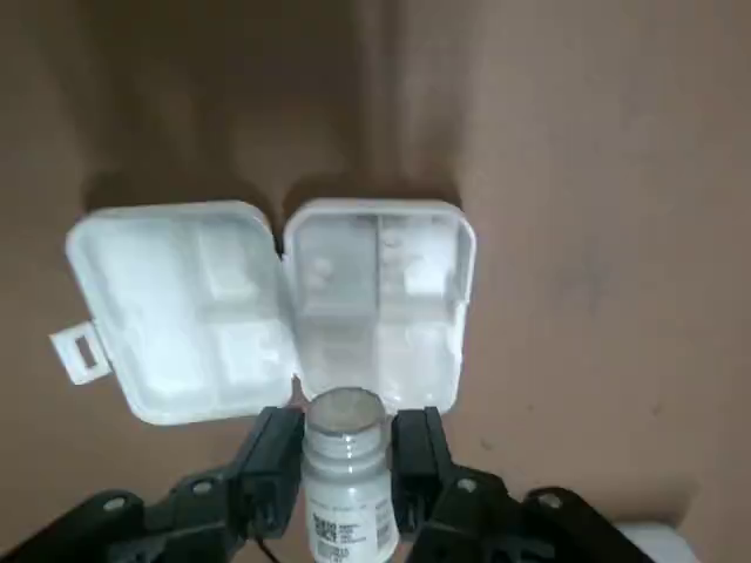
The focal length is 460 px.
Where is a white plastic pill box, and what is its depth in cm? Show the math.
Pixel: (376, 212)
Endpoints: (91, 315), (466, 307)
Size in pixels = √((466 - 91)² + (315 - 307)²) = 375 px
Physical size ≈ 15.2 cm
Depth = focal length · physical size / size in pixels = 460 · 15.2 / 375 = 18.6 cm
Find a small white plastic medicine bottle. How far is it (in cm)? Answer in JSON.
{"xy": [343, 499], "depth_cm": 12.1}
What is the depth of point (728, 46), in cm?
16.3
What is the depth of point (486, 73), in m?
0.163
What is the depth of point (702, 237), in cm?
20.6
